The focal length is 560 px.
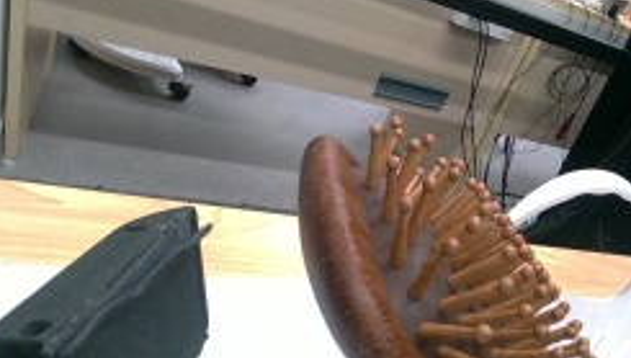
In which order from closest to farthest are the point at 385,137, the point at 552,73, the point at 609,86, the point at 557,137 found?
the point at 385,137, the point at 609,86, the point at 552,73, the point at 557,137

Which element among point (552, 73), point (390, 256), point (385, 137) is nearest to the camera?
point (390, 256)

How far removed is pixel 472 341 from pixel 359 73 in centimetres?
138.0

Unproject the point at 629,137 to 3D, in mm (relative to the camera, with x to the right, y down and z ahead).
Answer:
(753, -100, 1248)

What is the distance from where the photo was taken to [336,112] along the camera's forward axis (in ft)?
7.158

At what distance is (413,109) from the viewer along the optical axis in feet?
5.012

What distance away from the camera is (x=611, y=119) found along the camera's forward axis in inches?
50.64

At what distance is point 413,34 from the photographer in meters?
1.390

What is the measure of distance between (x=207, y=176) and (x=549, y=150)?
1.249 meters

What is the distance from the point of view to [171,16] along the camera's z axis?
128.6 cm

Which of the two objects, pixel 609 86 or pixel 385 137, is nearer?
pixel 385 137

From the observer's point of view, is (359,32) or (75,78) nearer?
(359,32)

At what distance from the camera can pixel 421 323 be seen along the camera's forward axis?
0.335ft

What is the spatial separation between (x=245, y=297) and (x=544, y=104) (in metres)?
1.474

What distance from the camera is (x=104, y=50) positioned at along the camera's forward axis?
1.779m

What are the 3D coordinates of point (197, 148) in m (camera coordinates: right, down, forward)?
(-0.326, -0.086, 1.654)

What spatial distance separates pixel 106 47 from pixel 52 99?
240 millimetres

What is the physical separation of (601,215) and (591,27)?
0.522m

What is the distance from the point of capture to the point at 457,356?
99mm

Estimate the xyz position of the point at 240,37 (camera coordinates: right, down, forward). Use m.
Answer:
(-0.165, -0.325, 1.336)

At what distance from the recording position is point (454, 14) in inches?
53.51
